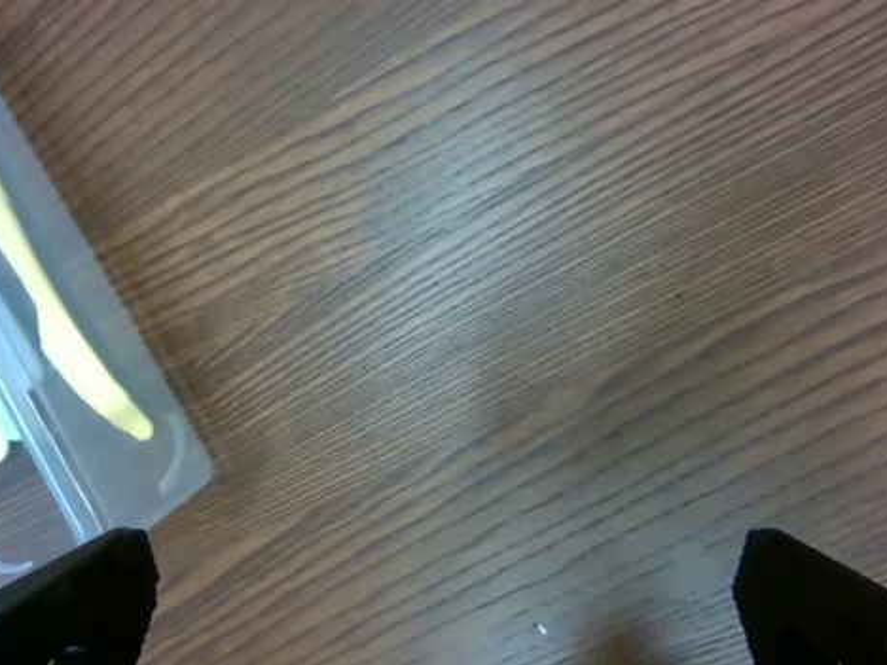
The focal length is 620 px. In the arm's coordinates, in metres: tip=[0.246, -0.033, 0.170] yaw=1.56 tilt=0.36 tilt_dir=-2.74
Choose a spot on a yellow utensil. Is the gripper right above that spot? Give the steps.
Yellow utensil: pixel (69, 351)
Spot straight below the gripper: (497, 378)
Error right in the picture ≈ -0.204 m
Error up in the picture ≈ 0.008 m
Picture right, in the arm's axes = (cos(yaw), sin(yaw)) = (cos(1.56), sin(1.56)) = (0.011, 1.000)
Picture up, in the arm's axes = (-sin(yaw), cos(yaw)) = (-1.000, 0.011)
Move = error right × picture right + error up × picture up = -0.204 × (0.011, 1.000) + 0.008 × (-1.000, 0.011) = (-0.010, -0.204) m
New position = tip + move = (0.246, -0.033) + (-0.010, -0.204) = (0.236, -0.237) m
Distance to move = √((-0.010)² + (-0.204)²) = 0.204 m
Lined up (within 0.02 m)? 0.204 ≥ 0.02, so no
